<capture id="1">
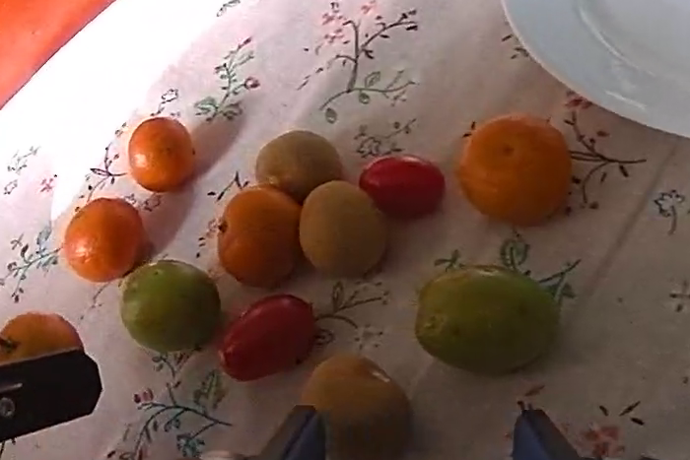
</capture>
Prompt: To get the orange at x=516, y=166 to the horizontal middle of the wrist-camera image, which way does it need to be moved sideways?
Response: Left

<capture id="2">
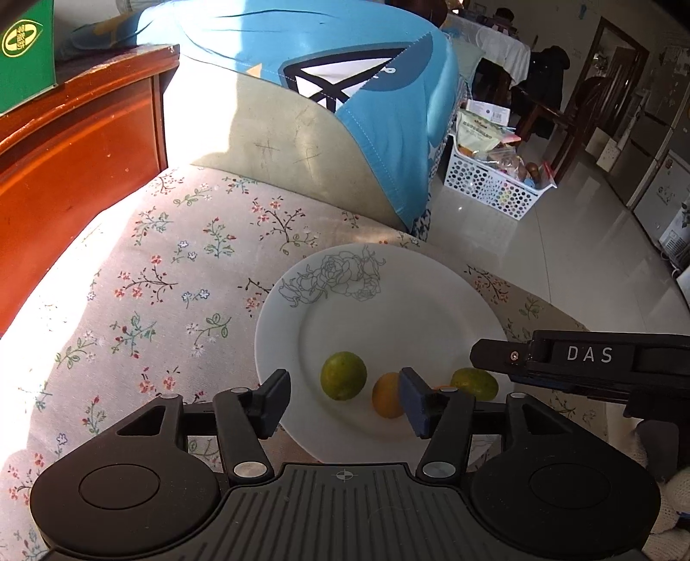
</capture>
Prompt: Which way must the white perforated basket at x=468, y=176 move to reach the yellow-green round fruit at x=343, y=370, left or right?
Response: Left

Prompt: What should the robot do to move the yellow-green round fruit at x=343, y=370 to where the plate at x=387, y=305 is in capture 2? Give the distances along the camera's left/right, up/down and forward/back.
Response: 3.6 centimetres right, 4.0 centimetres up, 7.0 centimetres forward

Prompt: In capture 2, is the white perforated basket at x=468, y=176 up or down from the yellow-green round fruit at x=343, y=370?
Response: Up

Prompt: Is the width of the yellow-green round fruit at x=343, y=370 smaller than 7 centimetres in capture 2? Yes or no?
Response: Yes

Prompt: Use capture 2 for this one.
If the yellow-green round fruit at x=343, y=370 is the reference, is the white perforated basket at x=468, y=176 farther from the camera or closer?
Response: Farther

